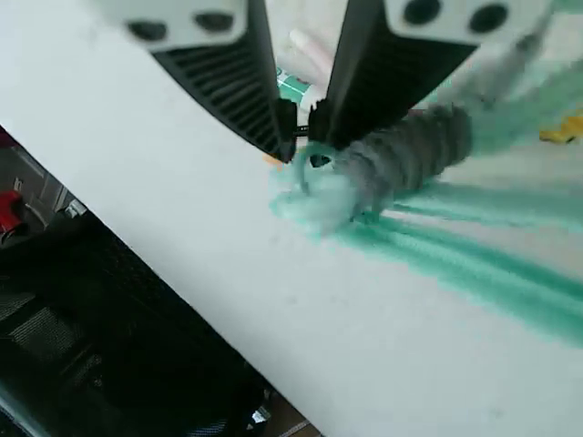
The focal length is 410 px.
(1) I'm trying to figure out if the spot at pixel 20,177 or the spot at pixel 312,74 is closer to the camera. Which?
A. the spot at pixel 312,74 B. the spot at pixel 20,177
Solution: A
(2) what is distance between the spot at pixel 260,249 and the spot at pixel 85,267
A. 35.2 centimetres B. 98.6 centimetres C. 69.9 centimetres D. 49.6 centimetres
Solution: A
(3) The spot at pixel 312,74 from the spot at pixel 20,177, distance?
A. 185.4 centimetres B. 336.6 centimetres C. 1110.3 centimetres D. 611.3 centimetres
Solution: A
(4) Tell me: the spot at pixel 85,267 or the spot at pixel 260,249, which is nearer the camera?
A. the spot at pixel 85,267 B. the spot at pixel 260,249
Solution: B
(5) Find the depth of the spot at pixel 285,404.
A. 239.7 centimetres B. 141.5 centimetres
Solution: B
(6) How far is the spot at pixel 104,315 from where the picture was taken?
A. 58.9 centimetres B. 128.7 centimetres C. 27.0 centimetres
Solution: A
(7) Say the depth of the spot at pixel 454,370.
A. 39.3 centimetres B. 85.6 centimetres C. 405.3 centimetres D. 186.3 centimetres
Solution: A
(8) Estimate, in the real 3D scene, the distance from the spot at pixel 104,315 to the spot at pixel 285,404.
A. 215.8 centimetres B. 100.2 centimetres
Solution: B
